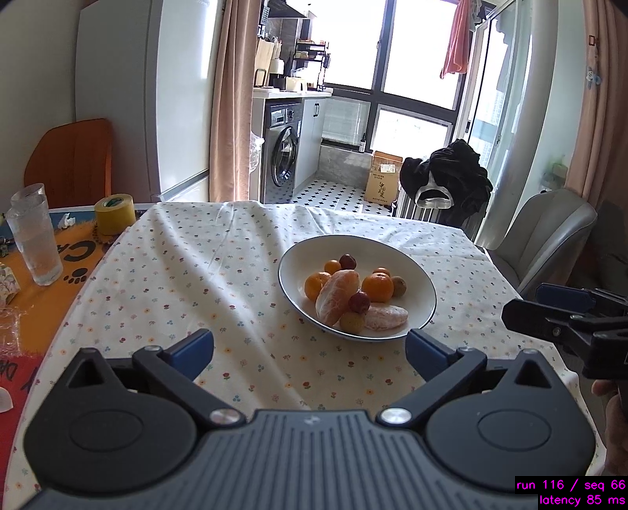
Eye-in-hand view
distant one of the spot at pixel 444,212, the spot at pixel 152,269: The spot at pixel 444,212.
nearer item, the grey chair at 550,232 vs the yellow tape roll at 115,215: The yellow tape roll.
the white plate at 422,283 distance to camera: 0.381 m.
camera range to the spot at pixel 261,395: 0.253 m.
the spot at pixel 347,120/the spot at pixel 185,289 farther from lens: The spot at pixel 347,120.
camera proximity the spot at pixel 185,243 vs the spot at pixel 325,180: The spot at pixel 185,243.
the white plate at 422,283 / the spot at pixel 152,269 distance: 0.379 m.
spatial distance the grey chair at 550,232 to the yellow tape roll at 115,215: 1.396 m.
